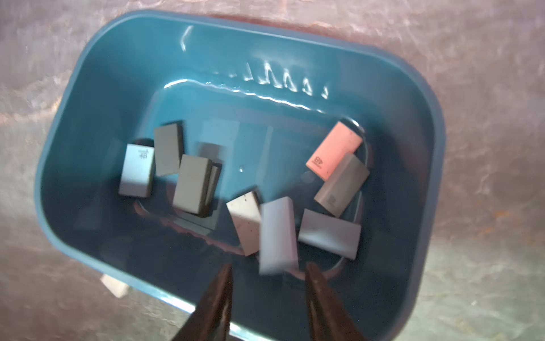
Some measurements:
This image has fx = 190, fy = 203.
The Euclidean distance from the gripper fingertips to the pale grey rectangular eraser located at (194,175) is 10.3 cm.
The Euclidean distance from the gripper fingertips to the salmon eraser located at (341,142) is 11.3 cm.
